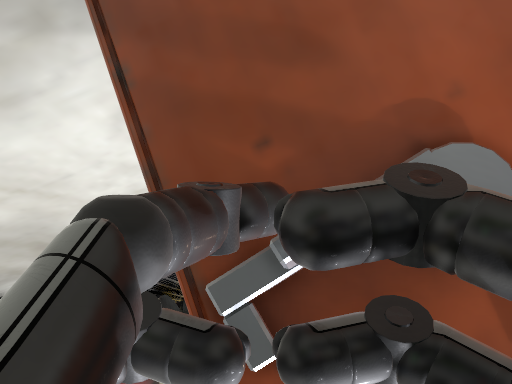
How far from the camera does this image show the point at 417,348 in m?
0.103

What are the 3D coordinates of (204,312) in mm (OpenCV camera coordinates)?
(-24, 55, 213)

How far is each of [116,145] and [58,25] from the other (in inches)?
15.93

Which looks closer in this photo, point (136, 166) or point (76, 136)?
point (76, 136)

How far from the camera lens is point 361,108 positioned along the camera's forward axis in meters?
0.226

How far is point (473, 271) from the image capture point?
0.271 ft

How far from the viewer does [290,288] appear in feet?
0.689

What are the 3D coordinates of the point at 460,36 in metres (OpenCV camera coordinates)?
(0.101, -0.077, 0.229)

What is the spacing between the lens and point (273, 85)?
234mm

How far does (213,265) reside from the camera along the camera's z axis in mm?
216

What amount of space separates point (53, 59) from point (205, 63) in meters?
0.543

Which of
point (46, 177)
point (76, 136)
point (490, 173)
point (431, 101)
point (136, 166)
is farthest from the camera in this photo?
point (136, 166)

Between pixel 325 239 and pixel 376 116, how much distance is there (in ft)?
0.509

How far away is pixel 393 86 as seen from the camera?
0.227m

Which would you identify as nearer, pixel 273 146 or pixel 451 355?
pixel 451 355

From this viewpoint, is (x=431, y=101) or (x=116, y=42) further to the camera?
(x=116, y=42)

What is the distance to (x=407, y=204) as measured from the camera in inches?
3.44

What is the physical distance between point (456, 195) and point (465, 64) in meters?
0.165

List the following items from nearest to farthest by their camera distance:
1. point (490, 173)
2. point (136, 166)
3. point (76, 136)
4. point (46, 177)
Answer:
1. point (490, 173)
2. point (76, 136)
3. point (46, 177)
4. point (136, 166)

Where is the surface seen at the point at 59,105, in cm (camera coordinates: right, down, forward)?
(-34.0, -14.9, 80.3)

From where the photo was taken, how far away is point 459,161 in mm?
194

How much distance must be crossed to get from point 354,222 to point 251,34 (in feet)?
0.598
